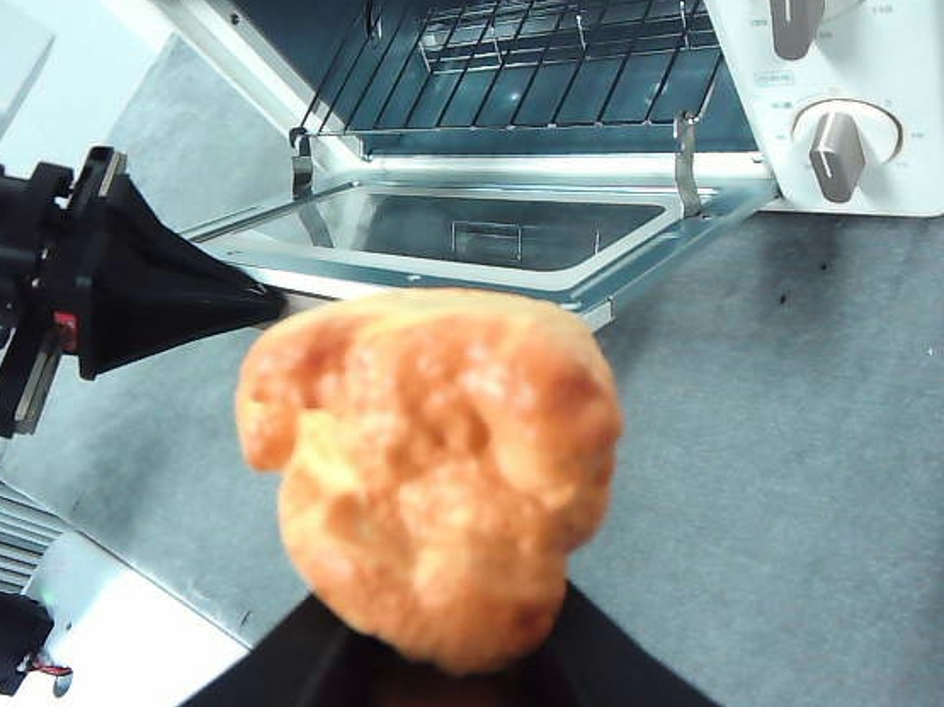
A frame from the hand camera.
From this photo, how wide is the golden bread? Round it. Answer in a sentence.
Side to side, the width of the golden bread is about 4 centimeters.
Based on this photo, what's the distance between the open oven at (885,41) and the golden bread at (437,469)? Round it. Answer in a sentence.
The Euclidean distance from the open oven to the golden bread measures 24 centimeters.
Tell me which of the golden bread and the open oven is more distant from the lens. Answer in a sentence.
Ranking the golden bread and the open oven by depth, the farther comes out as the open oven.
